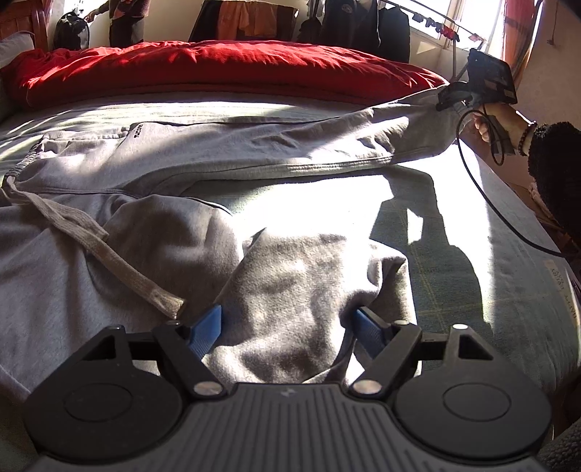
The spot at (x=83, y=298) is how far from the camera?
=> 15.9 centimeters
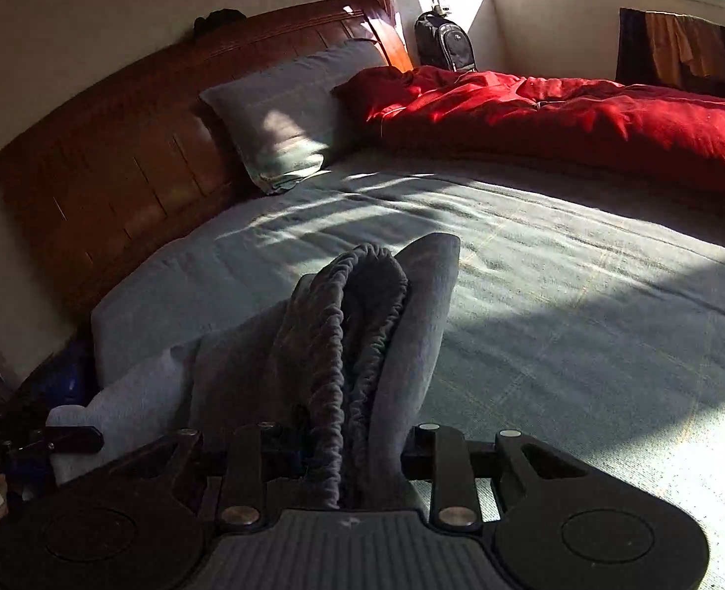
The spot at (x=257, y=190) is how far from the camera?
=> 102.4 centimeters
